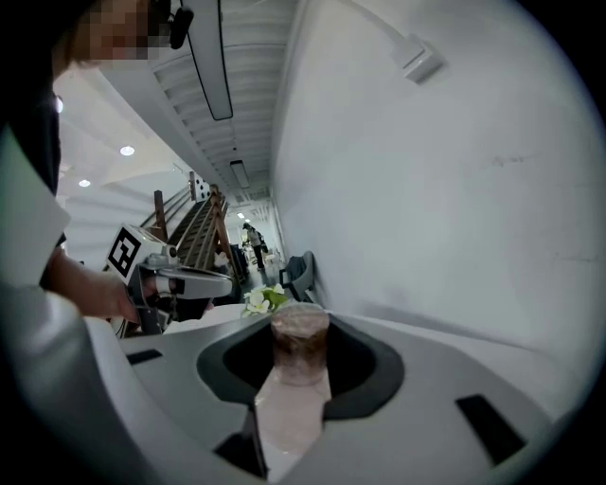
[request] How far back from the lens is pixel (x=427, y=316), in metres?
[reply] About 0.293 metres.
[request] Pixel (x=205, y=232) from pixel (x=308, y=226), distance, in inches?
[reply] About 73.3 inches.
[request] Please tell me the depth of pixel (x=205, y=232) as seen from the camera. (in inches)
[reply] About 81.8 inches.
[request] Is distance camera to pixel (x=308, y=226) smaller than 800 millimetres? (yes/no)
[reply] No.
